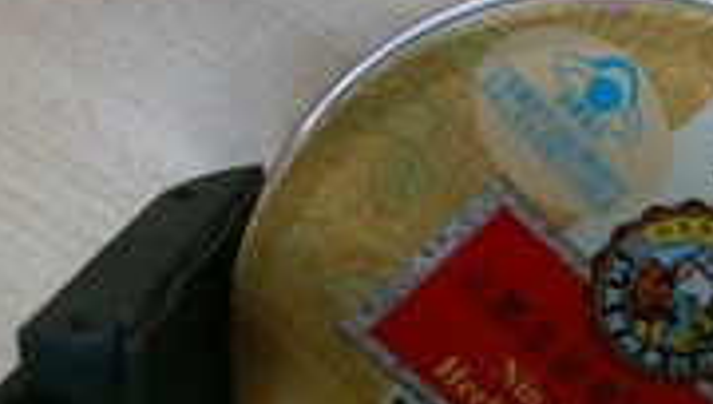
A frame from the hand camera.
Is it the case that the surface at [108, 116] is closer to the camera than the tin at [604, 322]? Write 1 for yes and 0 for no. 0
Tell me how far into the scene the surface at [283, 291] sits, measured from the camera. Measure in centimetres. 7.2 cm
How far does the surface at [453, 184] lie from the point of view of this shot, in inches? 2.6 in
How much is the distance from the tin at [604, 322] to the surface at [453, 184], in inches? 0.6 in
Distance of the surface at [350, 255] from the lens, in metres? 0.070 m
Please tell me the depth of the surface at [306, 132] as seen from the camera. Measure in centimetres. 7.0 cm
